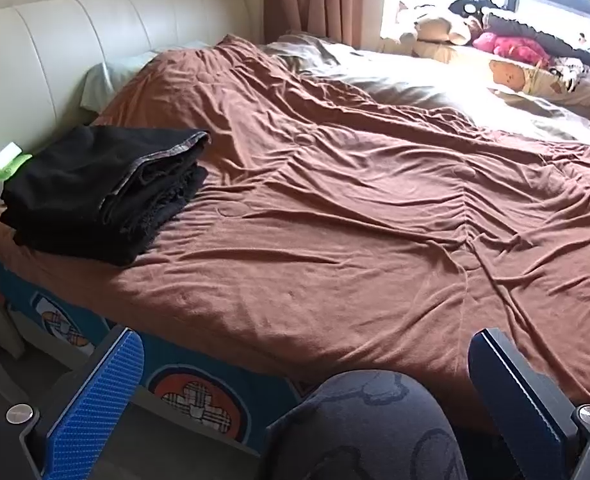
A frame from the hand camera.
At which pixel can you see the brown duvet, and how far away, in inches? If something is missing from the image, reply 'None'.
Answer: (395, 230), 24 inches
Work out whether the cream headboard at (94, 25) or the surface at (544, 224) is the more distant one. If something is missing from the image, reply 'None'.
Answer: The cream headboard at (94, 25)
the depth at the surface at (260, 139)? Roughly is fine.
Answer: 36 inches
